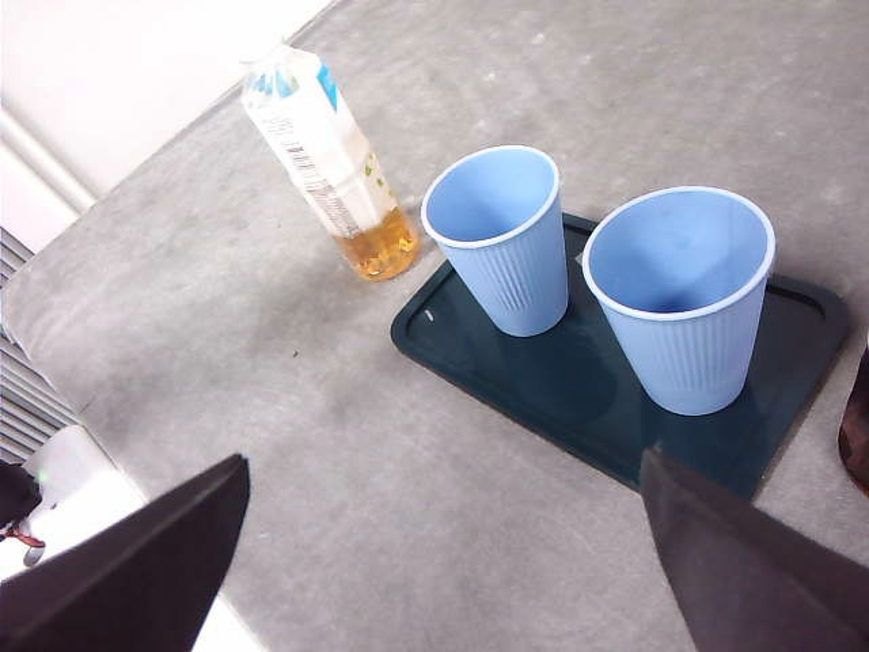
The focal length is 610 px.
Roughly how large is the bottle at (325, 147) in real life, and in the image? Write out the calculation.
Real size ~ 19.2 cm
Endpoints: (264, 56), (406, 268)
Apparent size = sqrt((406 - 264)**2 + (268 - 56)**2) = 255 px
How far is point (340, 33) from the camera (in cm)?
84.9
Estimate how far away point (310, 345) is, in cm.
50.0
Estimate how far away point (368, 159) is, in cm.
44.8
